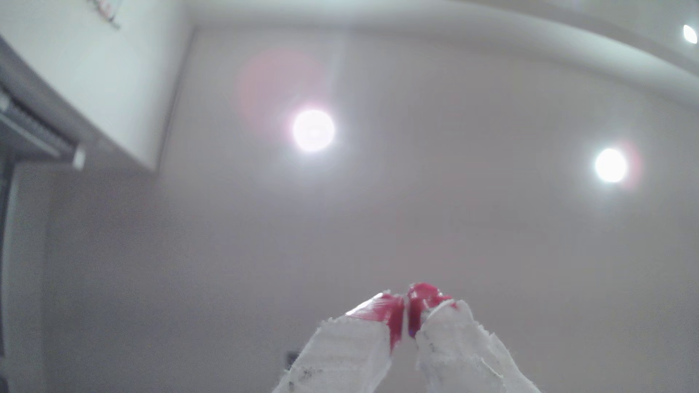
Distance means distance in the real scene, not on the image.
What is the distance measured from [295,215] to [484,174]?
0.23 metres

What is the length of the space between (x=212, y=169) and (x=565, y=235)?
43.9cm

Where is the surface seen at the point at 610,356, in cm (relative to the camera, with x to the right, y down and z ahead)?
(33.6, 20.9, 50.0)

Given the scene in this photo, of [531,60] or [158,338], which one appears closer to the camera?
[158,338]

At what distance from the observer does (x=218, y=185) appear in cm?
49.4

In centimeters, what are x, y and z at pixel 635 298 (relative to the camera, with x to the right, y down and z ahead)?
(38.2, 13.2, 51.6)

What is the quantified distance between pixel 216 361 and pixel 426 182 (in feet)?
1.05

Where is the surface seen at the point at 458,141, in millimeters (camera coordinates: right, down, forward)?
(110, -77, 527)

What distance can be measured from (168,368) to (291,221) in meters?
0.24

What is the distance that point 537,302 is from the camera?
504 mm

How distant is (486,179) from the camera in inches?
20.58

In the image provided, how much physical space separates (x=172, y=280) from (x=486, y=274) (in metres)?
0.37

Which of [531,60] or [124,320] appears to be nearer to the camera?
[124,320]

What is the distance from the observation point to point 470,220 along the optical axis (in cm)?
51.3

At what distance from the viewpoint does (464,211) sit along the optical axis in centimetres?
51.4

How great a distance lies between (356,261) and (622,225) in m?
0.37

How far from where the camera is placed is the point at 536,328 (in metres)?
0.50

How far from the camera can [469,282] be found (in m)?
0.50

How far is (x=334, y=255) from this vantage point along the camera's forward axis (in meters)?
0.49

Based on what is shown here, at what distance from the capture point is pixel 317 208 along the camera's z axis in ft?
1.64
